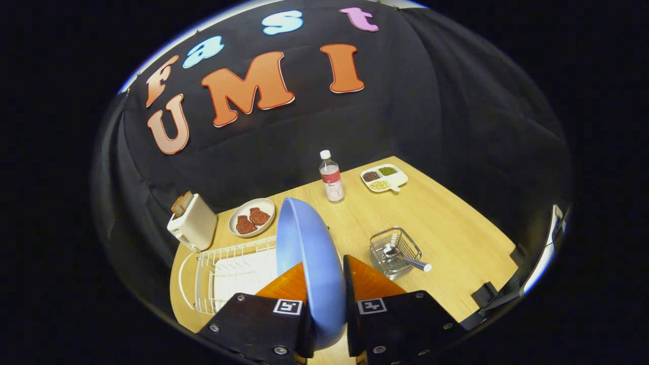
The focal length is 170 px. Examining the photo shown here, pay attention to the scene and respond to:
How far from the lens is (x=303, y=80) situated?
1.620 feet

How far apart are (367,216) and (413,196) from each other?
6.41 inches

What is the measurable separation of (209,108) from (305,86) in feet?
1.303

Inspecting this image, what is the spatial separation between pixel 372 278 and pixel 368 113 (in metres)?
0.716

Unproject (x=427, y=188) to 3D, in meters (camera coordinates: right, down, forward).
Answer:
(0.320, -0.004, 0.474)

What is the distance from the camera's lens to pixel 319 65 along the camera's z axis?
1.516 feet

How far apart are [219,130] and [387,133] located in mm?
744

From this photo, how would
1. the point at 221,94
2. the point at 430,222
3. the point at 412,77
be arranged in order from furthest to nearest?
the point at 412,77 → the point at 221,94 → the point at 430,222

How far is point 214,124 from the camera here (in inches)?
19.46

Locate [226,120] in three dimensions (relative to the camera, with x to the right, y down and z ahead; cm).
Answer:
(-40.0, -30.9, 50.4)

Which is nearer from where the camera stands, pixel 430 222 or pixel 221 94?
pixel 430 222

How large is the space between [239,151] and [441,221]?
2.489 feet

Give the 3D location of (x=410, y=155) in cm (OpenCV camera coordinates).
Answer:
(44.3, -21.2, 81.0)

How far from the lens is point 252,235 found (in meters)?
0.455

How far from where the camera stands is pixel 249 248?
0.418 meters

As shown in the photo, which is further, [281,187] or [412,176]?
[281,187]

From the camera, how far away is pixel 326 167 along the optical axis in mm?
461

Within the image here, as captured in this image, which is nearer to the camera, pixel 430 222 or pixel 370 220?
pixel 430 222

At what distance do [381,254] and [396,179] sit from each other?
32.5 cm

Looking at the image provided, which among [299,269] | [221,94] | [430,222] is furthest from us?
[221,94]

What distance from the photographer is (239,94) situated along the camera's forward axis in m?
0.454

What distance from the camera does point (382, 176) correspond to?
57.1cm

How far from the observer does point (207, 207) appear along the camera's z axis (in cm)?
52.3
